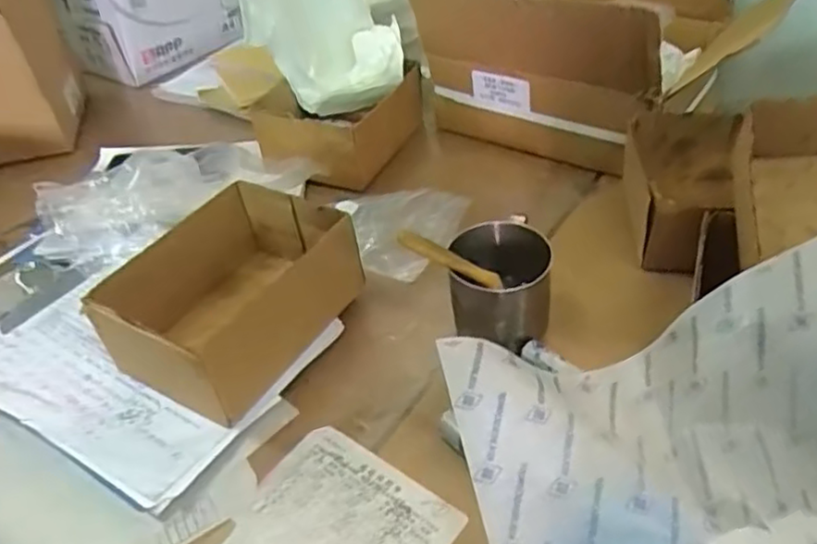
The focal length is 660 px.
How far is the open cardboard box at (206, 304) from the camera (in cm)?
60.9
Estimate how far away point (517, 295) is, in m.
0.550
